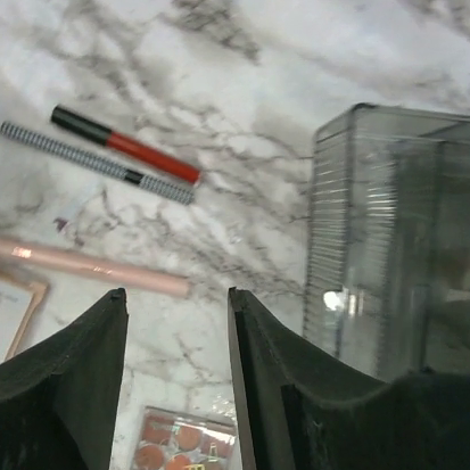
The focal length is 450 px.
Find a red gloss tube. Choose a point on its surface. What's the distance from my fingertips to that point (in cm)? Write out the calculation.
Where the fingertips would meet: at (179, 300), depth ≈ 14.9 cm
Red gloss tube: at (65, 118), depth ≈ 28.1 cm
Forward = object depth - fingertip depth = 28.1 - 14.9 = 13.2 cm
Right of the fingertips ≈ -7.7 cm
Down from the fingertips ≈ -9.7 cm
Distance = √(forward² + right² + down²) = √(13.2² + (-7.7)² + (-9.7)²) = 18.1 cm
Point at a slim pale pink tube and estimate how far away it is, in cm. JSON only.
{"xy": [48, 256], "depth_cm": 29.5}
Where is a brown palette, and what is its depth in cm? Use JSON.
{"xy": [184, 450], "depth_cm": 30.6}
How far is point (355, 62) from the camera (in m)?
0.307
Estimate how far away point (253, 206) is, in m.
0.306
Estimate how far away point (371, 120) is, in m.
0.214
